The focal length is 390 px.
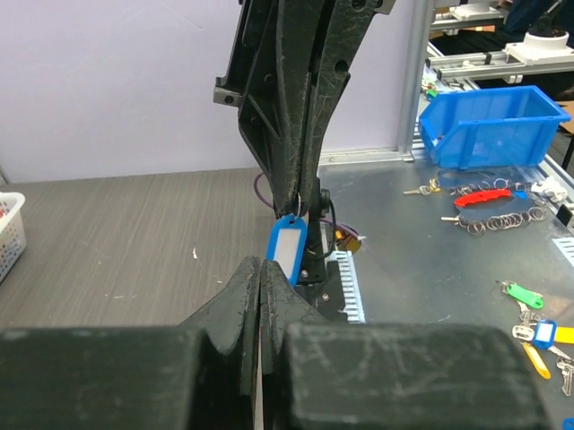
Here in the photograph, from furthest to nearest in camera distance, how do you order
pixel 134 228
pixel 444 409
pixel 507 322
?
pixel 134 228 → pixel 507 322 → pixel 444 409

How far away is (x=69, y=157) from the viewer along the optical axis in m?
0.922

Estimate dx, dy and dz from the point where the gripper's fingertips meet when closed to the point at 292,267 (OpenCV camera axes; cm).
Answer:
(1.4, 1.1, 7.2)

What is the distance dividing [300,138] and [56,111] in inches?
33.92

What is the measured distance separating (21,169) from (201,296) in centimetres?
66.7

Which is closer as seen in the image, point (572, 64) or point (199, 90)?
point (199, 90)

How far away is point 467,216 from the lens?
731 millimetres

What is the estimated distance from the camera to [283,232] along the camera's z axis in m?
0.210

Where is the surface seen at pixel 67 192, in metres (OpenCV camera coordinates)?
(-0.523, -0.055, 0.891)

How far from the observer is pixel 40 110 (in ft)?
2.787

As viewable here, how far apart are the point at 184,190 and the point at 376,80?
1.583 ft

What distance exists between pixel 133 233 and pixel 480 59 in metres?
1.223

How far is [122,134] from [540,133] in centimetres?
89.7

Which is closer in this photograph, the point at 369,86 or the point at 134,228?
the point at 134,228

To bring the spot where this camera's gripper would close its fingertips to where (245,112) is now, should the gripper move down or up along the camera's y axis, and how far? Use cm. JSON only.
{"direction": "up", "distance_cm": 8.2}

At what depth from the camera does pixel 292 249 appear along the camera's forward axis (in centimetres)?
21.6

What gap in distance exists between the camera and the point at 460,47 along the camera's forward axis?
1.549 meters

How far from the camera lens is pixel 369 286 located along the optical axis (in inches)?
24.46

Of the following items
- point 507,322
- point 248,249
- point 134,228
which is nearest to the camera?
point 507,322

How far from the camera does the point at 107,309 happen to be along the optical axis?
61.4 cm

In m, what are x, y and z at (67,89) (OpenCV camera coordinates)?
(-0.483, -0.277, 0.821)

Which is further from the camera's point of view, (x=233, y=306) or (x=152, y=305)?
(x=152, y=305)

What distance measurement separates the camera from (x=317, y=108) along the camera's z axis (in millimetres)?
207

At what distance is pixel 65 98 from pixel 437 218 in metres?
0.826

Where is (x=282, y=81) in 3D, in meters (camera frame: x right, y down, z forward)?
(-0.002, -0.069, 0.201)

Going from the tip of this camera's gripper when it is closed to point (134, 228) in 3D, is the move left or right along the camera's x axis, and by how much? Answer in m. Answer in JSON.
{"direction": "left", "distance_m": 0.300}

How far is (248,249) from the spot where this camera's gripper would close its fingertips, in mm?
562
